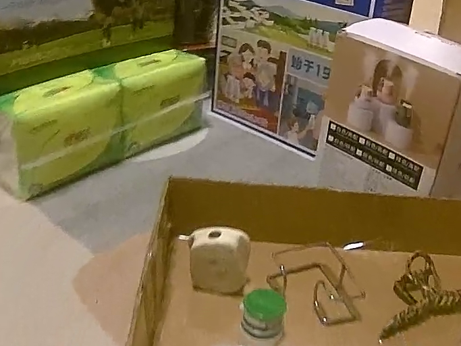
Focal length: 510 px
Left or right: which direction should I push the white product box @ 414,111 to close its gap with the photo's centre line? Left.
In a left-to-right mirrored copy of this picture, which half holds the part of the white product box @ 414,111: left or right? Left.
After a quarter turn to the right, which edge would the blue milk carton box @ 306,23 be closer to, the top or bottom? Bottom.
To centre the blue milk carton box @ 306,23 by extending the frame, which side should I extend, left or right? Right.
